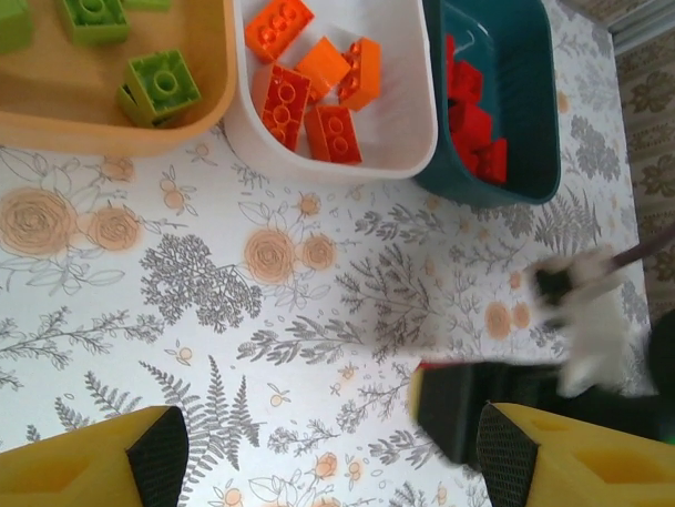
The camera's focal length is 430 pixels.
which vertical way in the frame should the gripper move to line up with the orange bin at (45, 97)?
up
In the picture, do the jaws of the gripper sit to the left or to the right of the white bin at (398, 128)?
left
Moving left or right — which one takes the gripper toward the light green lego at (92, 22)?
left
